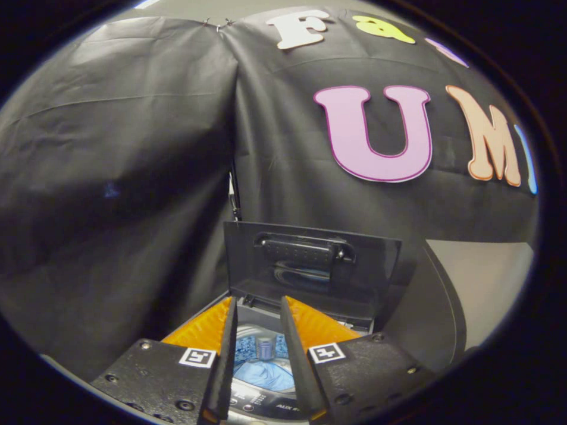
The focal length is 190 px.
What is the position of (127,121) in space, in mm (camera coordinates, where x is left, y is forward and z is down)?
(336, 282, -243)

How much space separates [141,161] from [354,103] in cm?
53.2

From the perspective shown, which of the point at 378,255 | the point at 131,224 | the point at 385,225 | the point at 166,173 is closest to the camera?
the point at 378,255

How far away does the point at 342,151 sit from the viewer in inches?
18.07

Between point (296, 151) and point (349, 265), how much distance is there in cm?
36.8

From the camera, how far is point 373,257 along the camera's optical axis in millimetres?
279

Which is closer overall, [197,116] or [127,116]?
[127,116]

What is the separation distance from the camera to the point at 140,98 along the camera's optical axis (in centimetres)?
29.5

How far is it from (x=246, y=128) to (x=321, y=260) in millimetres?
456

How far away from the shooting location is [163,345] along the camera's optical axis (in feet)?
0.181

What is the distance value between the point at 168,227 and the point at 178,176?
5.68 inches

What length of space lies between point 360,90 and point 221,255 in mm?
653

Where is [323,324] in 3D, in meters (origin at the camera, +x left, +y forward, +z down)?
(-0.026, 0.095, 0.074)

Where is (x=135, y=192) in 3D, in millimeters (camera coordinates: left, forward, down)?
(313, 329, -54)

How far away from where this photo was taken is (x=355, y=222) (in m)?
0.486

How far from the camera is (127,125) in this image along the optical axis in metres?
0.285

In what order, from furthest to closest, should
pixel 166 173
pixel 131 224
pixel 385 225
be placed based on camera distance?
pixel 385 225 > pixel 166 173 > pixel 131 224

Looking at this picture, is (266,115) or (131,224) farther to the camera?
(266,115)

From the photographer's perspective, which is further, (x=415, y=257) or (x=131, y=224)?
(x=415, y=257)

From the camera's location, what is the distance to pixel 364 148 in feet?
1.414

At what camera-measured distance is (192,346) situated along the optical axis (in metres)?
0.065

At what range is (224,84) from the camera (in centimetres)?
46.0

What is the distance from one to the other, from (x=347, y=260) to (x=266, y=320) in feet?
0.654
